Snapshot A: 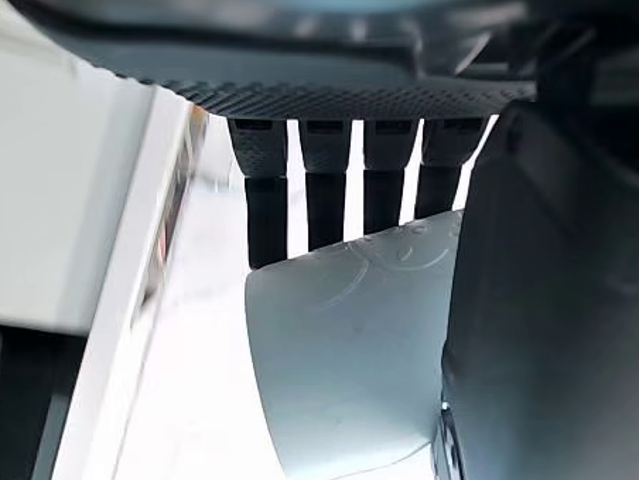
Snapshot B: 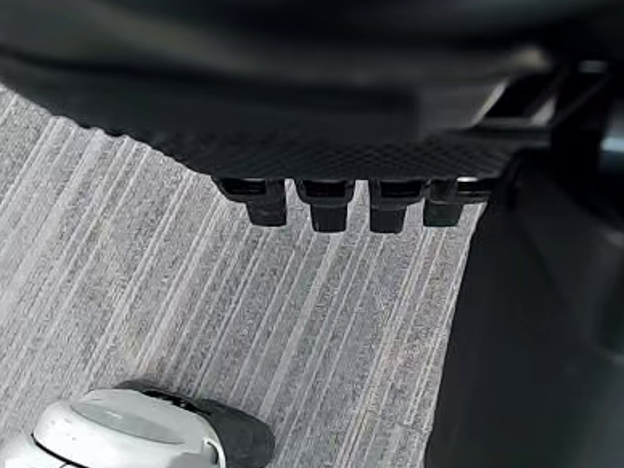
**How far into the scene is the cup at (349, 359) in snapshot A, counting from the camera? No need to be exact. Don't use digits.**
eighty-nine millimetres

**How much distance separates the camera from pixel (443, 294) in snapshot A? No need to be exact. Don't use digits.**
ninety millimetres

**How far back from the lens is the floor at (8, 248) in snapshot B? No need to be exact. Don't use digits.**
five hundred ninety-one millimetres

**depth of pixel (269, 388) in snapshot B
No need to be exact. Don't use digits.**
five hundred eighty-six millimetres

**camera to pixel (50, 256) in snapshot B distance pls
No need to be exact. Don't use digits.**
five hundred ninety-five millimetres

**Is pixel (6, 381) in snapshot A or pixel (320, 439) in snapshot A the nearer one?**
pixel (320, 439) in snapshot A

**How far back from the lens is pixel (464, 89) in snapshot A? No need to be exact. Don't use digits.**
sixty millimetres

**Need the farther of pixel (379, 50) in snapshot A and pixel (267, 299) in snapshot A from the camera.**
pixel (267, 299) in snapshot A

